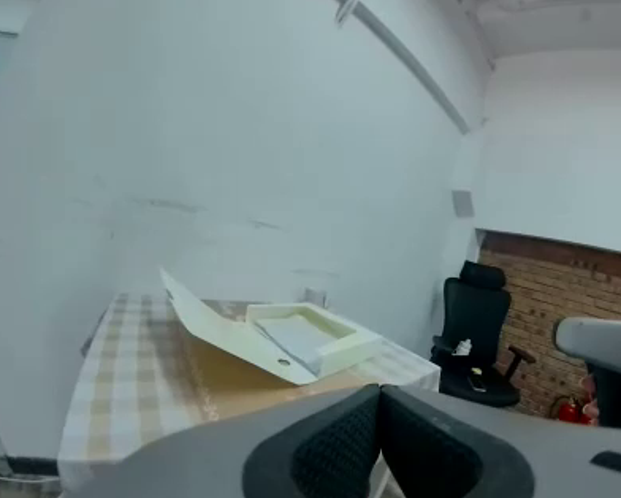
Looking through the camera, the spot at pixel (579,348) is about 73 mm away.
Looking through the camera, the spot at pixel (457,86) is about 1278 mm away.
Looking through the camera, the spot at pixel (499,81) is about 1411 mm away.
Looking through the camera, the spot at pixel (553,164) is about 1025 mm away.
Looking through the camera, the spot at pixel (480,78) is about 1443 mm away.
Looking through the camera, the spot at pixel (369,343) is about 566 mm away.
